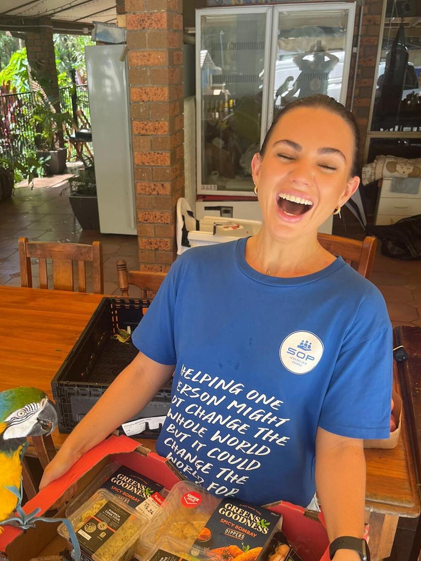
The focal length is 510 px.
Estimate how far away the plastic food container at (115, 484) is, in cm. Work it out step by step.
Edge pixels: (69, 502), (161, 505)
True span ~ 17.1 cm
Span in pixels = sqrt((161 - 69)**2 + (505 - 502)**2) = 92 px
Depth = focal length * true span / span in pixels = 510 * 17.1 / 92 = 94.8 cm
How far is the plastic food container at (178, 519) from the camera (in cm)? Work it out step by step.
Edge pixels: (189, 482), (142, 557)
True span ~ 15.6 cm
Span in pixels = sqrt((189 - 142)**2 + (557 - 482)**2) = 89 px
Depth = focal length * true span / span in pixels = 510 * 15.6 / 89 = 89.4 cm
